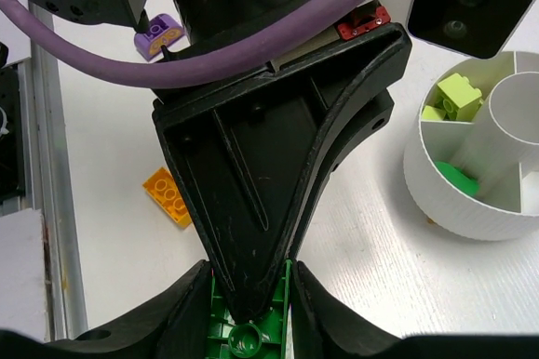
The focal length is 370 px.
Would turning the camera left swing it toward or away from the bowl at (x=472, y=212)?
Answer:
Away from.
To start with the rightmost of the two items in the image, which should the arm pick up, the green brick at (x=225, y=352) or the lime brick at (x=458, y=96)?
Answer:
The lime brick.
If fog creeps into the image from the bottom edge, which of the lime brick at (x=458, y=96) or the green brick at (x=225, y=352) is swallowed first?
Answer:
The green brick.
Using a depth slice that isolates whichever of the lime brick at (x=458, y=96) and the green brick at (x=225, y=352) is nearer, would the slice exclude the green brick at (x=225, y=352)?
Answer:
No.
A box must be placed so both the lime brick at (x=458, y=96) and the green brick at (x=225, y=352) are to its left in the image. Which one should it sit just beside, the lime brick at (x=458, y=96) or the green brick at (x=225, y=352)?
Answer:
The lime brick.
